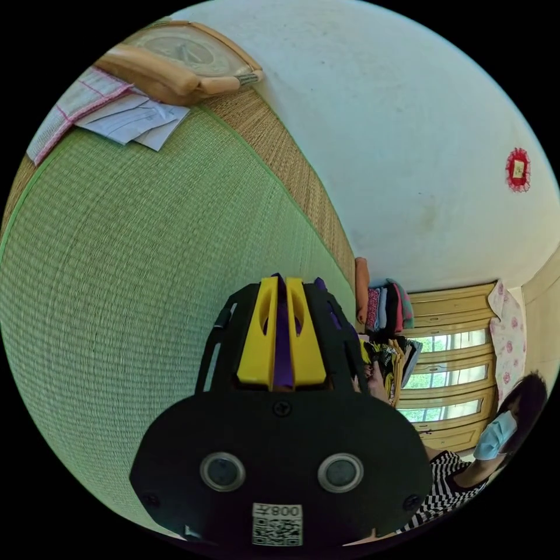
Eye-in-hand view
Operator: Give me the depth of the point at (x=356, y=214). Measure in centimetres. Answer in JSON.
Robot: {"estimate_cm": 78.3}
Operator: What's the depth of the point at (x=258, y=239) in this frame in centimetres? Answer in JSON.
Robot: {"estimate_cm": 28.9}
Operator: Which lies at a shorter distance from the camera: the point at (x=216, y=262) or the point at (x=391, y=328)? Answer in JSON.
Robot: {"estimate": "point at (x=216, y=262)"}
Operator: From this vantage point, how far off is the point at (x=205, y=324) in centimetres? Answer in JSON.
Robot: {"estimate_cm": 19.1}
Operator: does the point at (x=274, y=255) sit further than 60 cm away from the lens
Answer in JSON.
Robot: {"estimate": false}
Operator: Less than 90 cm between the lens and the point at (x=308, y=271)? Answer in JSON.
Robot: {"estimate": true}
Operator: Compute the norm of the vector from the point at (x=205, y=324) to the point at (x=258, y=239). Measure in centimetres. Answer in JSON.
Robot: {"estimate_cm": 17.4}
